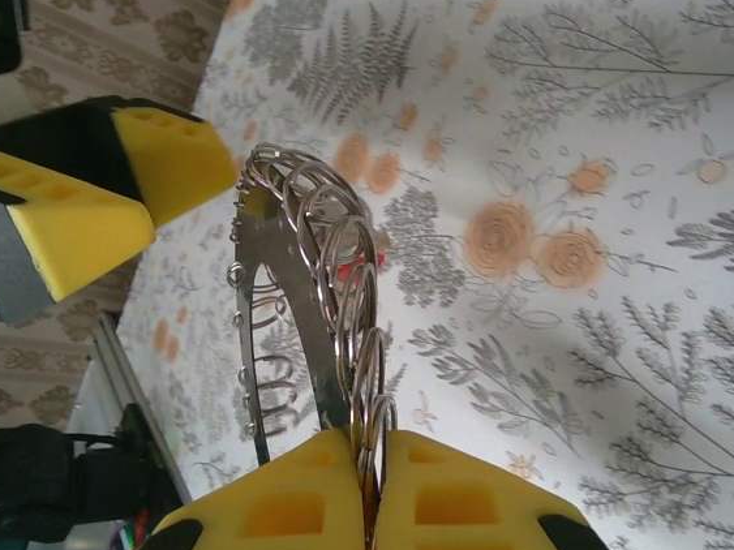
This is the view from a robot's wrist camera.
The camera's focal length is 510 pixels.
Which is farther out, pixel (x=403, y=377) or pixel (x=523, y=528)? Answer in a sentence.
Pixel (x=403, y=377) is the farther one.
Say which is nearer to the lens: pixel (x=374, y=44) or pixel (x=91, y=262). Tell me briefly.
pixel (x=91, y=262)
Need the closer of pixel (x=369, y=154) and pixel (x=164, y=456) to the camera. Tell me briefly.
Closer: pixel (x=369, y=154)
